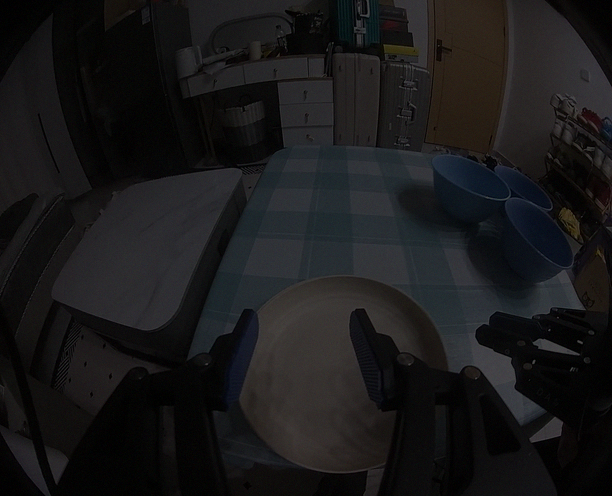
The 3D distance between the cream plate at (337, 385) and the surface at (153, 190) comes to 842 mm.
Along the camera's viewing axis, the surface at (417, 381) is 60 mm out.
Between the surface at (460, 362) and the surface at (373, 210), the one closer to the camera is the surface at (460, 362).
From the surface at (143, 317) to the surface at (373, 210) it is 476 mm.
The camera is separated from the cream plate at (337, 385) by 203 mm.
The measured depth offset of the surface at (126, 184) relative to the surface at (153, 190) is 784 mm.
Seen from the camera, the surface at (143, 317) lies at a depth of 362 mm.
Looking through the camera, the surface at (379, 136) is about 1405 mm away.
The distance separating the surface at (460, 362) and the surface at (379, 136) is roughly 1556 mm.
